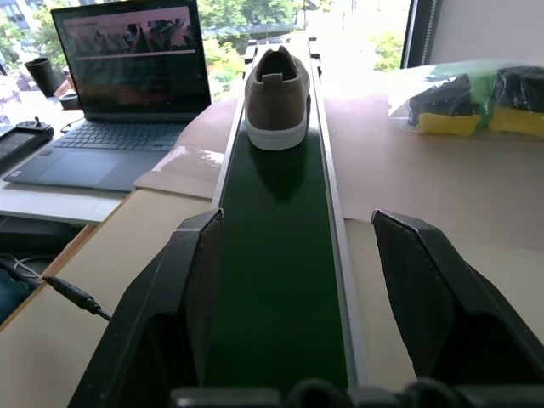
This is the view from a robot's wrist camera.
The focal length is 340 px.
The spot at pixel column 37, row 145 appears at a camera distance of 73 cm.
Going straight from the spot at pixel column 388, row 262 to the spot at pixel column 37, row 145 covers 85 cm.
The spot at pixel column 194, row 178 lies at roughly 40 cm from the camera.
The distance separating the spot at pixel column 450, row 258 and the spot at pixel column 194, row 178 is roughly 35 cm.
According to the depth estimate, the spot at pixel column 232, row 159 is 30 cm from the camera.
